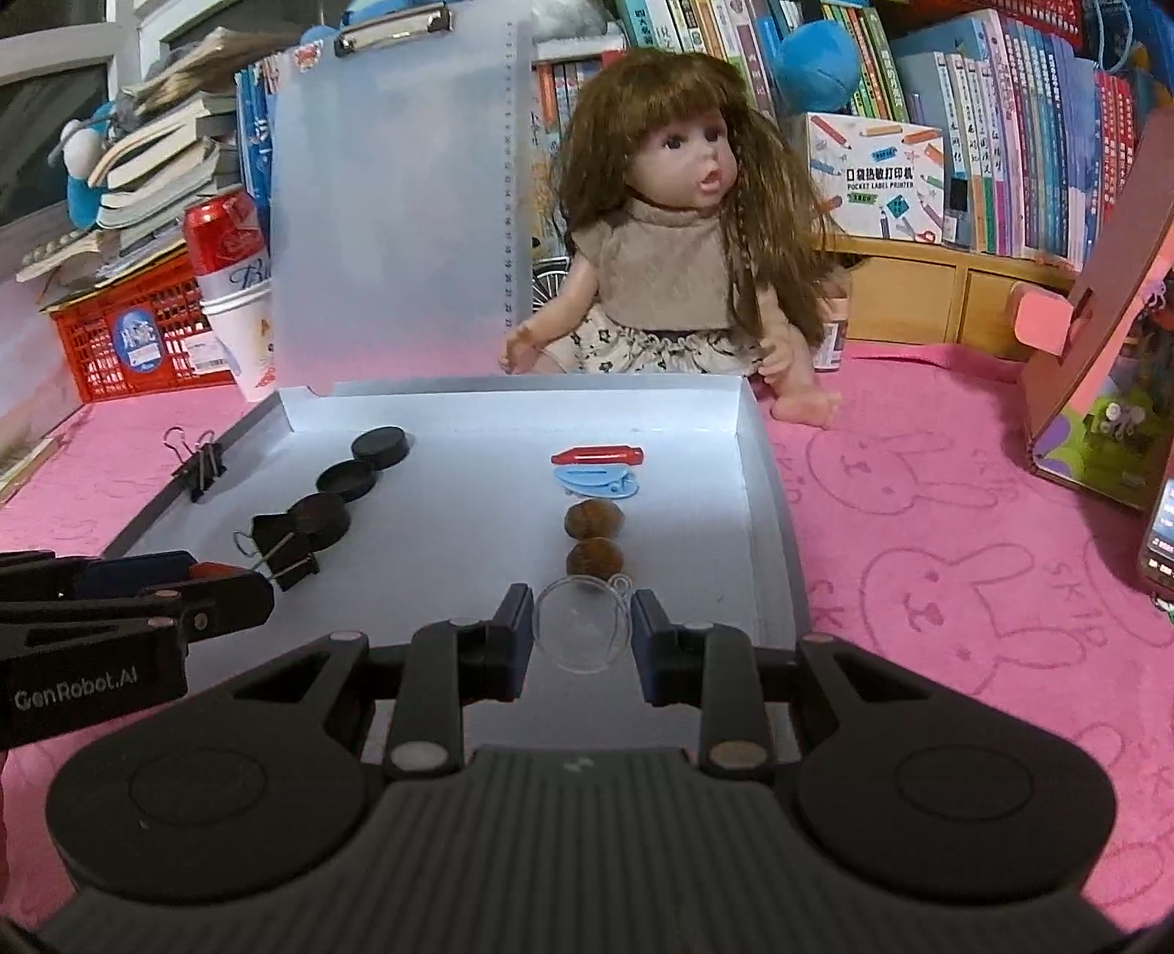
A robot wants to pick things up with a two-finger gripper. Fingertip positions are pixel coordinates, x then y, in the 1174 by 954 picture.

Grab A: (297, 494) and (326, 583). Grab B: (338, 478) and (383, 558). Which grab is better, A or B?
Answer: A

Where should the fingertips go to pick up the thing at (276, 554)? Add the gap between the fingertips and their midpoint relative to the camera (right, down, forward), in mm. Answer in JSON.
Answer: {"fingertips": [[246, 549], [362, 551]], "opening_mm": 65, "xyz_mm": [-126, 37, 220]}

